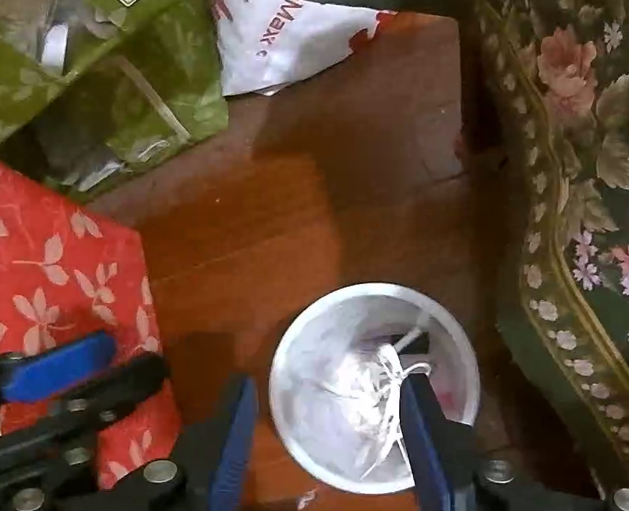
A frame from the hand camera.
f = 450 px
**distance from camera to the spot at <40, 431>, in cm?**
11.0 centimetres

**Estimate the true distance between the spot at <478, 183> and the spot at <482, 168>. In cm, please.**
2.5 centimetres

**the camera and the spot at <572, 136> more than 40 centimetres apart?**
No

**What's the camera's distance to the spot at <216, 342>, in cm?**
63.3 centimetres

